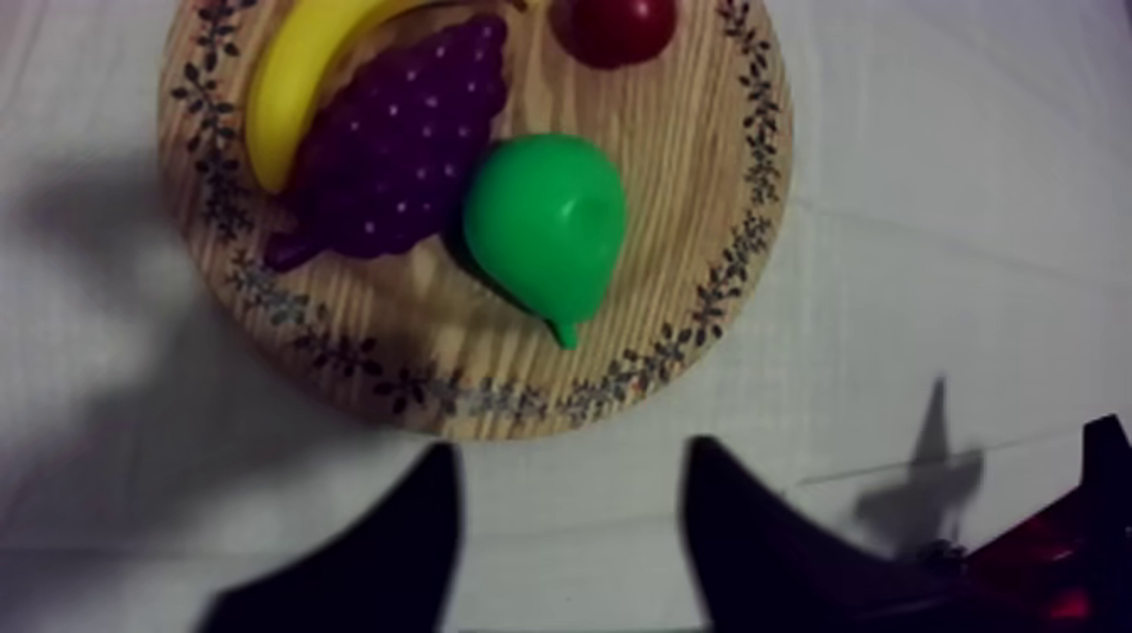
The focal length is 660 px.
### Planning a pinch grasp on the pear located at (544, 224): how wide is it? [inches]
2.7

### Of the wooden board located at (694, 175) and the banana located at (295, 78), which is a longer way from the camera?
wooden board

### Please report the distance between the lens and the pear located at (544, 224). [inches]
9.9

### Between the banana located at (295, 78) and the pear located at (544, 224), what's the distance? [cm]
11.7

